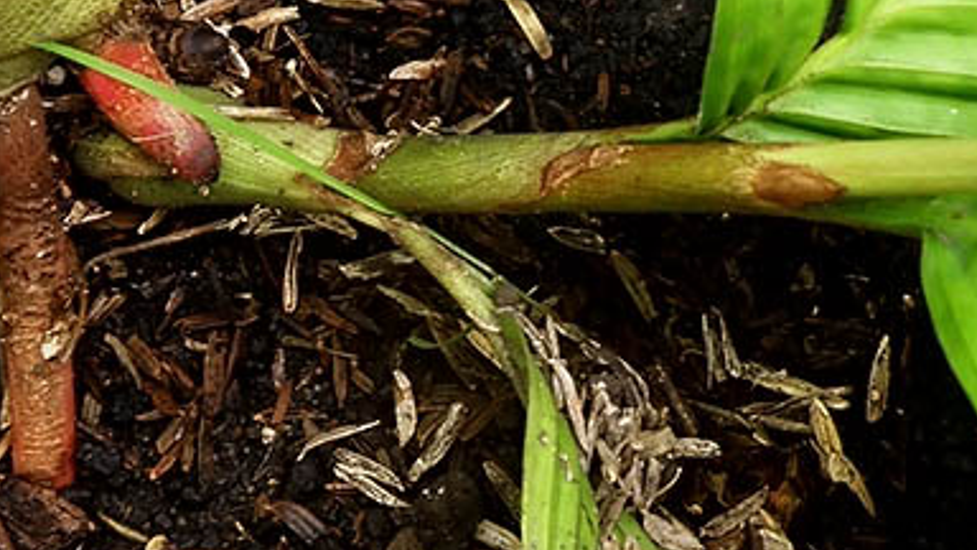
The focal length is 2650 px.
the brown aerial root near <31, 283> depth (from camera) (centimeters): 29
